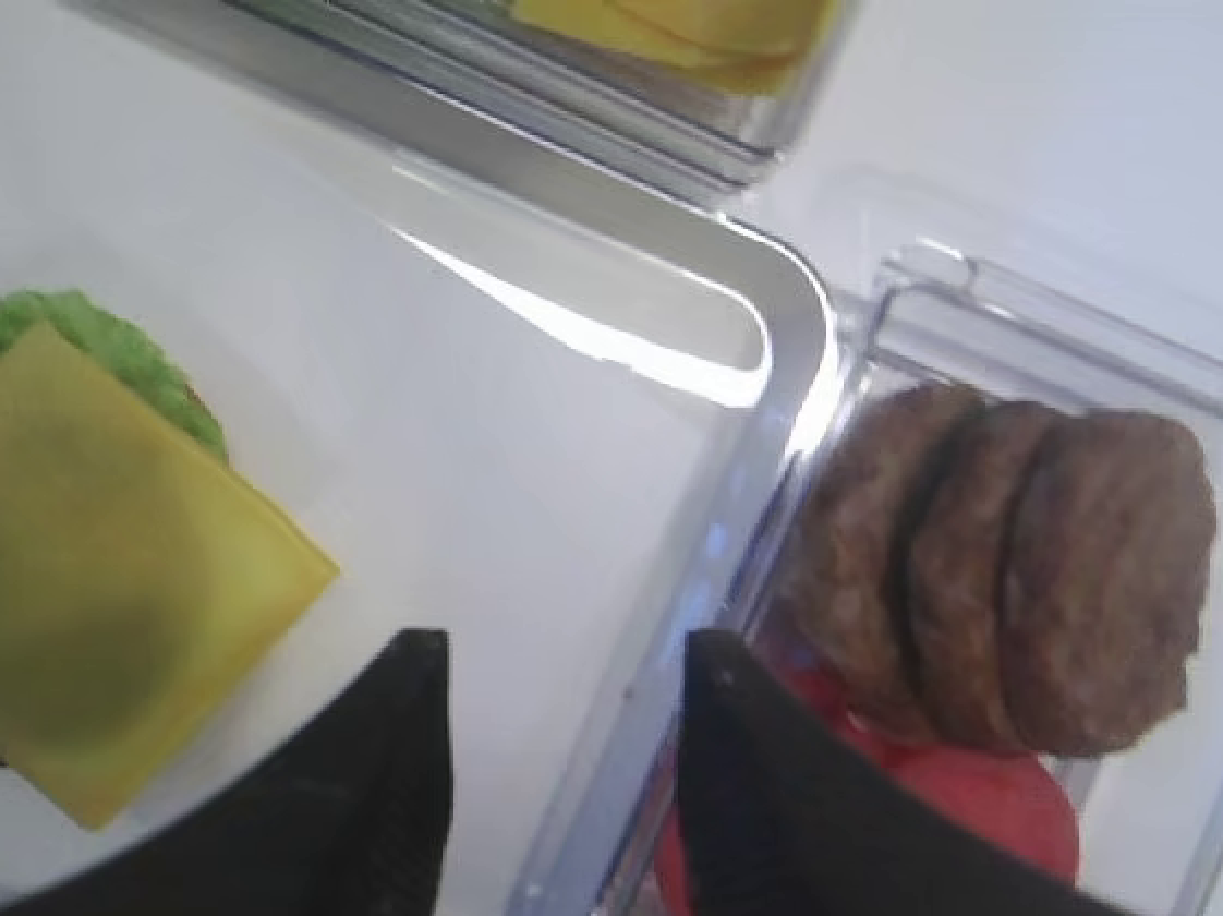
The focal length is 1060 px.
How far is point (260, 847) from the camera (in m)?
0.072
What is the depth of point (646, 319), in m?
0.302
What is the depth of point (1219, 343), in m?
0.316
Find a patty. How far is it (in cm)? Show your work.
Pixel: (1112, 539)
Edge pixels: (1078, 755), (1131, 412)
Size in pixels = sqrt((1131 - 1078)^2 + (755 - 412)^2) = 347 px
Physical size: about 8.4 cm
Distance from the camera = focal length * physical size / size in pixels = 1060 * 8.4 / 347 = 25.7 cm
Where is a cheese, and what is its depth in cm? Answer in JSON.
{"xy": [83, 579], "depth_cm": 24.9}
